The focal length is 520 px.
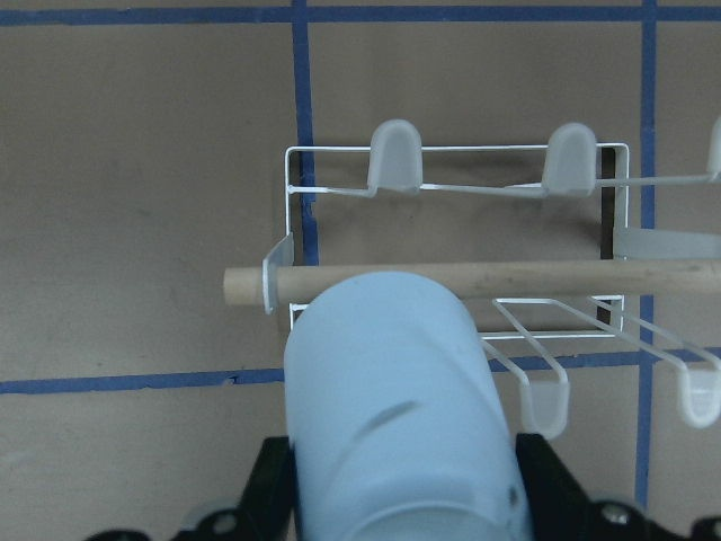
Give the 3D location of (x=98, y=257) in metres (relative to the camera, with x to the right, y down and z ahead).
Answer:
(-0.175, -0.009, 0.347)

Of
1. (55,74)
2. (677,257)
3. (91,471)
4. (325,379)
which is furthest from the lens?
(91,471)

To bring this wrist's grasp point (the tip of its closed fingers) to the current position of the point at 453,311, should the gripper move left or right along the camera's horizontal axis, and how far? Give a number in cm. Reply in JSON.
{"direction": "right", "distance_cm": 2.0}

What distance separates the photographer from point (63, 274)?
0.347 metres

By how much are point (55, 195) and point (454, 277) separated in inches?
11.17

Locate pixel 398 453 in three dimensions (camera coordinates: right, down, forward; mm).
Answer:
(9, 48, 137)

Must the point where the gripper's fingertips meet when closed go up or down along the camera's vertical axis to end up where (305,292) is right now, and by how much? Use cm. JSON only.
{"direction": "up", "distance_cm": 5.0}

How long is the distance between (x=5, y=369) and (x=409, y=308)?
1.031ft

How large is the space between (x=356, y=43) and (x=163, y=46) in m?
0.124

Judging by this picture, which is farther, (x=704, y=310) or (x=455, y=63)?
(x=704, y=310)

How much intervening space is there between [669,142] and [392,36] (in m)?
0.205

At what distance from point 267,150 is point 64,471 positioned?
263mm

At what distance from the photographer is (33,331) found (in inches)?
13.78

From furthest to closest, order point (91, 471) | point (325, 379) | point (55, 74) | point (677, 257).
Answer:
1. point (91, 471)
2. point (55, 74)
3. point (677, 257)
4. point (325, 379)

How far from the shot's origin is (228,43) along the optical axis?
33.7 centimetres

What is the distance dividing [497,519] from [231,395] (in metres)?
0.266

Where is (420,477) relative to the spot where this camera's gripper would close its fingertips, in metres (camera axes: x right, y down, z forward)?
(0.003, -0.005, -0.027)

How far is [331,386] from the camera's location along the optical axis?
16.0 cm

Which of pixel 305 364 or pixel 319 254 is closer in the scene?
pixel 305 364

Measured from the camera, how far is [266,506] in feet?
0.382

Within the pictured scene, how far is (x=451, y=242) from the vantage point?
36.2cm

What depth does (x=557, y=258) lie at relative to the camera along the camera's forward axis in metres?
0.368

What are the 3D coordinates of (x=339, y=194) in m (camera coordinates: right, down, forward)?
(-0.016, -0.051, 0.352)

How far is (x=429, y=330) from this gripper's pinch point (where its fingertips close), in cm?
4.1

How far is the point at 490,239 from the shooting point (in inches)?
14.32

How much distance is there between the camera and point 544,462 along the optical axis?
132mm

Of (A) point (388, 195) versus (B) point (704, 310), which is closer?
(A) point (388, 195)
